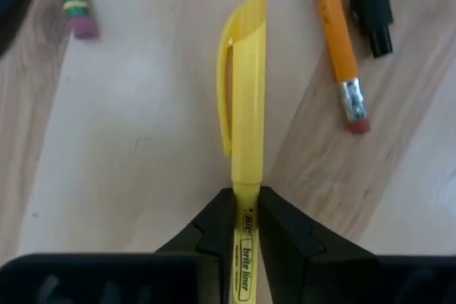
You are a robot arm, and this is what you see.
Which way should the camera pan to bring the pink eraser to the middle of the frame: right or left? Right.
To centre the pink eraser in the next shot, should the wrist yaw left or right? Right.
